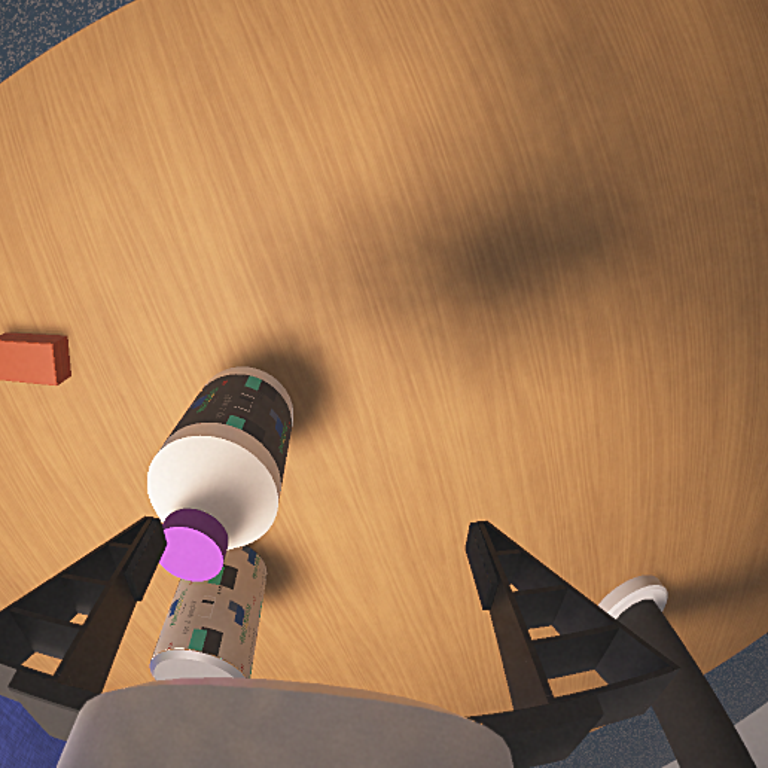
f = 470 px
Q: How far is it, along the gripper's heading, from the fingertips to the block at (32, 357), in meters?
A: 0.151 meters
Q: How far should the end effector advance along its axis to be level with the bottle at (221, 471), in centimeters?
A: 6.3 centimeters
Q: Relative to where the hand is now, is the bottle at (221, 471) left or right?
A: left
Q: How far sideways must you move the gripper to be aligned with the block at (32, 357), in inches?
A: left 8.1 inches
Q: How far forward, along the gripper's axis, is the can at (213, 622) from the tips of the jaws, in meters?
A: 0.080 meters
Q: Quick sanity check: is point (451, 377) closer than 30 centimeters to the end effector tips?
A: yes
